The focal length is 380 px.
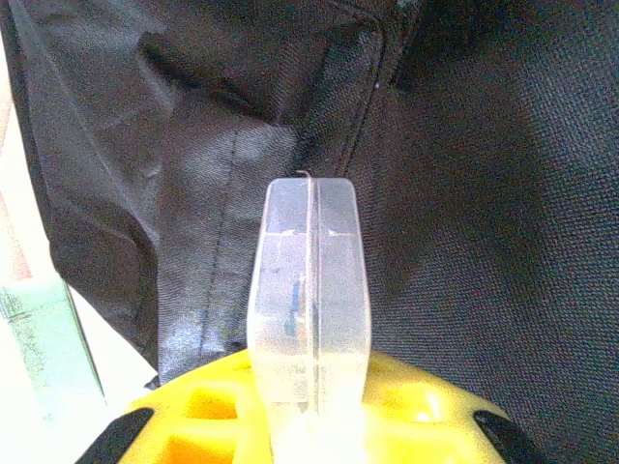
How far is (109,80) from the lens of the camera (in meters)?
0.177

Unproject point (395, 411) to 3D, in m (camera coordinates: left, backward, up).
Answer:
(-0.016, -0.070, -0.033)

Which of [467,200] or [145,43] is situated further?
[145,43]

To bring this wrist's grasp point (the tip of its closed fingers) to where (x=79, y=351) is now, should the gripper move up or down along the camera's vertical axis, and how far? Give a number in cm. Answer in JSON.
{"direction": "down", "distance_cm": 14.6}

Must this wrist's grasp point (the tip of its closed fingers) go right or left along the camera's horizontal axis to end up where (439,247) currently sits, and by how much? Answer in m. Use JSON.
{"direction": "right", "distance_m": 0.046}

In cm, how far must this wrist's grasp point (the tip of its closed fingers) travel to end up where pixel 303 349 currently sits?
3.9

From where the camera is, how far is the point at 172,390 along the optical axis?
0.070m

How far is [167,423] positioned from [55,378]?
2.016 ft

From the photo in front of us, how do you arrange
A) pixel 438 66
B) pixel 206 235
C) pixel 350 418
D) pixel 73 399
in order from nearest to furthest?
1. pixel 350 418
2. pixel 438 66
3. pixel 206 235
4. pixel 73 399

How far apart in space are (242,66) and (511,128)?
93 millimetres

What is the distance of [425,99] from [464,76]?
0.043ft

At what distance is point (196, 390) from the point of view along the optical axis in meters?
0.070

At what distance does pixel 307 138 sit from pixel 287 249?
7.7 cm

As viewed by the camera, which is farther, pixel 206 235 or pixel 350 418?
pixel 206 235

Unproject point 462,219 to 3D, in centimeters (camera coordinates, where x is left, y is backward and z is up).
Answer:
(-5.3, -13.0, 0.4)

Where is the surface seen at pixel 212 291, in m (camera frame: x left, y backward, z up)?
(0.042, -0.169, -0.026)

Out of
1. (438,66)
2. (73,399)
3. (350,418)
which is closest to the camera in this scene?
(350,418)

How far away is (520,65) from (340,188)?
0.236 feet

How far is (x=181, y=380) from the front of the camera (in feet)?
0.240

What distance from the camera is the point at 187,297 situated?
173 millimetres

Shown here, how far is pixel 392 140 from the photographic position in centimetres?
13.1

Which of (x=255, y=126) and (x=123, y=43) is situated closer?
(x=255, y=126)

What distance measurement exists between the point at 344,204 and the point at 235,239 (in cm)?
8.4

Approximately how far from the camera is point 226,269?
6.35 inches

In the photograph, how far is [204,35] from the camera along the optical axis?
0.143 m

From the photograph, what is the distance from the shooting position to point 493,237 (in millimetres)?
127

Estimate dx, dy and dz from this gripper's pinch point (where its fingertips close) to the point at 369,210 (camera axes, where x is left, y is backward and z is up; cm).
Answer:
(-2.2, -4.6, 4.2)
